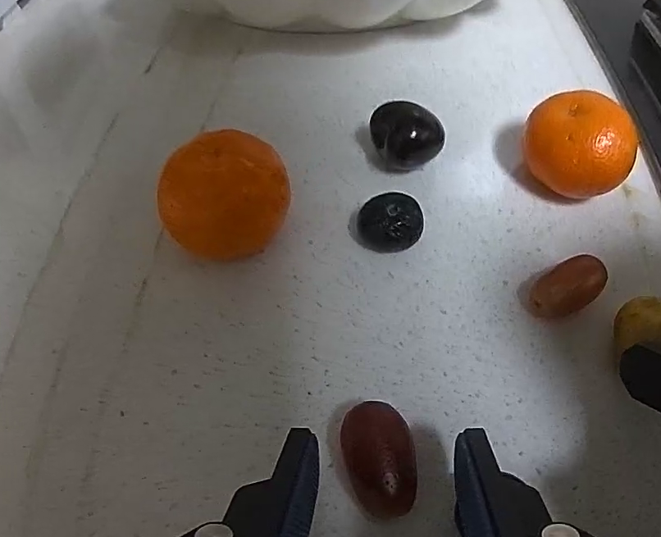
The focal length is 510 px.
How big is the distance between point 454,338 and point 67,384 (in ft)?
0.423

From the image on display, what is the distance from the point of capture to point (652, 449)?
5.12 inches

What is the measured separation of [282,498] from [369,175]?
0.449 feet

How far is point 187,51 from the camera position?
0.844 feet

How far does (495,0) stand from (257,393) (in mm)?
295

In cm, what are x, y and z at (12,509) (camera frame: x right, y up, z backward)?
(-10.5, -7.3, -12.5)

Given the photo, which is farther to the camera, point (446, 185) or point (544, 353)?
point (446, 185)

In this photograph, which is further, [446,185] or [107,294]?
[446,185]

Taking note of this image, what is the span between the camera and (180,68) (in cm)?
24.7

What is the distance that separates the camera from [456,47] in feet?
0.833

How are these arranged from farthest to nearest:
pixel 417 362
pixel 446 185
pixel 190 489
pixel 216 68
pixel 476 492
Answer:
pixel 216 68 → pixel 446 185 → pixel 417 362 → pixel 190 489 → pixel 476 492

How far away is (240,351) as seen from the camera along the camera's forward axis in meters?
0.155

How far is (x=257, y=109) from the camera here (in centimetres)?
22.2

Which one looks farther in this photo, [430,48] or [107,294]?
[430,48]

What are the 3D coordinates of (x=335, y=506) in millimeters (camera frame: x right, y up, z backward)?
(0, -65, -128)

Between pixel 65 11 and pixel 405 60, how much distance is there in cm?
27.0

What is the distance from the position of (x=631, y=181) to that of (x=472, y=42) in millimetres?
122

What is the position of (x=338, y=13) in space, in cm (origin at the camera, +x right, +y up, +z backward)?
(0.1, 12.3, -22.2)

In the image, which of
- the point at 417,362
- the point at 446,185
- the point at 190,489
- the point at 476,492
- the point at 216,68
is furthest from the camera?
the point at 216,68

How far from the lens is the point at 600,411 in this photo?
13.9cm

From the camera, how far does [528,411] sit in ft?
0.461

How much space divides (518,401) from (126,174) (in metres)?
0.177

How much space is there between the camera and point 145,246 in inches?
7.08
